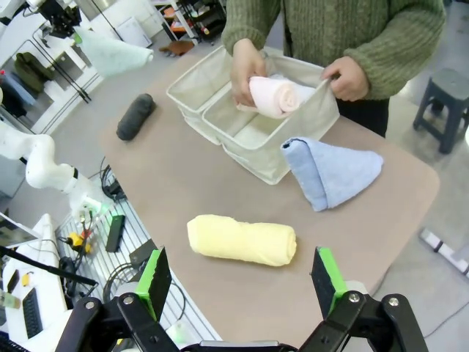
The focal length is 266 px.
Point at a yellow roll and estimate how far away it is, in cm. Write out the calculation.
Pixel: (241, 239)
Opposite edges: (238, 260), (243, 222)
Size in the image = sqrt((243 - 238)^2 + (260 - 222)^2) = 38 px
Physical size: about 7.9 cm
Depth = focal length * physical size / size in the image = 266 * 7.9 / 38 = 55.3 cm
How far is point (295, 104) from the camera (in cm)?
53.3
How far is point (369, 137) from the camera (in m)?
0.598
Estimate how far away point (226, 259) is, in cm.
58.7
